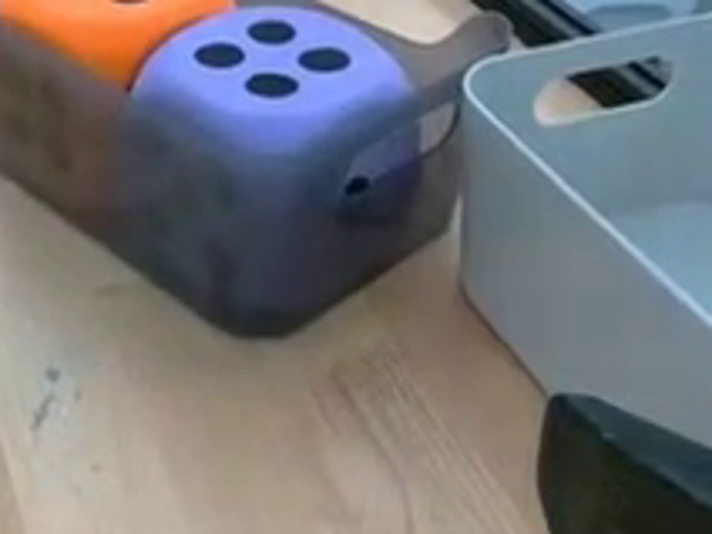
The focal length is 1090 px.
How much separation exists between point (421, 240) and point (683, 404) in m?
0.142

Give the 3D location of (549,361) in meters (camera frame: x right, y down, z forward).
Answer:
(0.059, 0.030, 0.365)

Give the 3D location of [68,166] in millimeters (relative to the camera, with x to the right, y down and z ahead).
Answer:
(-109, -38, 402)

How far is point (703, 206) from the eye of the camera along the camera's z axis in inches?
17.94

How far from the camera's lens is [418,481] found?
1.119 feet

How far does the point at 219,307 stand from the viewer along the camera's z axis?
379 mm

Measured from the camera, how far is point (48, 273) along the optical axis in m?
0.401

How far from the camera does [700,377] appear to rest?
0.959ft

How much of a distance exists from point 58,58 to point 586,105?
0.734ft

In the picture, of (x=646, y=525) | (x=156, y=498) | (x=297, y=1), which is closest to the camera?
(x=646, y=525)

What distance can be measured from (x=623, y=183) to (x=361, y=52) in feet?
0.400

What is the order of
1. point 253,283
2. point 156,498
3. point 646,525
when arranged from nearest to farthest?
point 646,525
point 156,498
point 253,283

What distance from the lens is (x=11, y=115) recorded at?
413mm

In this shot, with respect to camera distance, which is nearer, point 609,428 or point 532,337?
point 609,428

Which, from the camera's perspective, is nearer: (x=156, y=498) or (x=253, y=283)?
(x=156, y=498)

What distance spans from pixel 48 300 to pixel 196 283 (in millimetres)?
57

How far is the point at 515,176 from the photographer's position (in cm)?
34.9

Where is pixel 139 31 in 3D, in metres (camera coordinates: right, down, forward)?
(-0.078, -0.084, 0.381)

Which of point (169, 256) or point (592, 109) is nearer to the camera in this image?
point (169, 256)

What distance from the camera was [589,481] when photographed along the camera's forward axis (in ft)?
0.328

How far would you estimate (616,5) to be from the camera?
222.1 centimetres

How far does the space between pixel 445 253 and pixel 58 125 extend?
15.5 centimetres

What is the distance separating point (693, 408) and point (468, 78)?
131 mm
